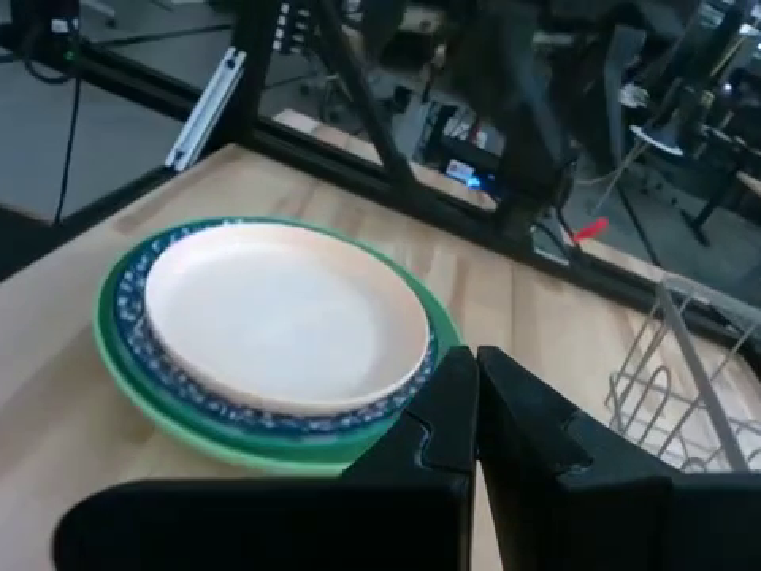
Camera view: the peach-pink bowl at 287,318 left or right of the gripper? Looks like left.
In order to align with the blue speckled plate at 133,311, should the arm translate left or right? It's left for the blue speckled plate at 133,311.
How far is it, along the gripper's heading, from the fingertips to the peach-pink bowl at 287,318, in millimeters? Around 210 millimeters to go.
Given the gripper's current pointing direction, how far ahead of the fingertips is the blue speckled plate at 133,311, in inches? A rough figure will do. Around 7 inches forward.
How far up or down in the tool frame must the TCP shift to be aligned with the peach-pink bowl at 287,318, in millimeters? You'd move 84 millimeters down.
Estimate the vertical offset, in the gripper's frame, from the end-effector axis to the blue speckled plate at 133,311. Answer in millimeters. It's 65 millimeters down.
